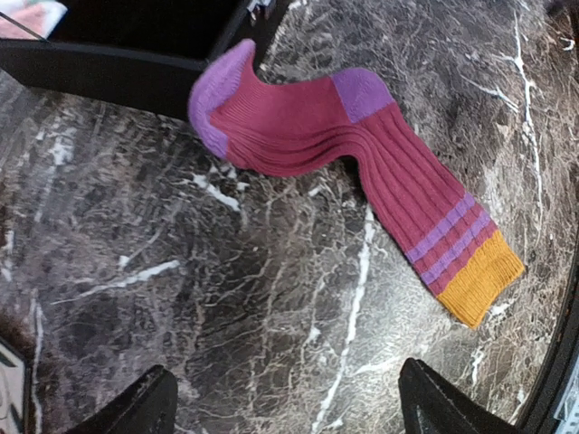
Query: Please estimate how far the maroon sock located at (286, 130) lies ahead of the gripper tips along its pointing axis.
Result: 0.149 m
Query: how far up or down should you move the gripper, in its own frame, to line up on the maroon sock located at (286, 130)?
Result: 0.058 m up
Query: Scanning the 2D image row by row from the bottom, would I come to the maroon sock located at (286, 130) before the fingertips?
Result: no
